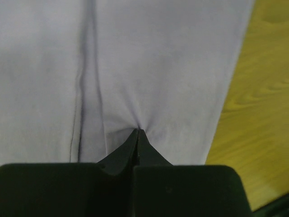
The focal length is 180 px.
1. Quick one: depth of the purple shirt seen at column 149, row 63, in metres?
0.134 metres
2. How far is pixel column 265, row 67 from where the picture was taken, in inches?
6.7 inches
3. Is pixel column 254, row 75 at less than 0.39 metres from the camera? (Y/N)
Y
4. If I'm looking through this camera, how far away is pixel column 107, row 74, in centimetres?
12.7 centimetres
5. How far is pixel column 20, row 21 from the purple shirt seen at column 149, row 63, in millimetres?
83 millimetres
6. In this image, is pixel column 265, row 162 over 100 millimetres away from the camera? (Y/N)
Y
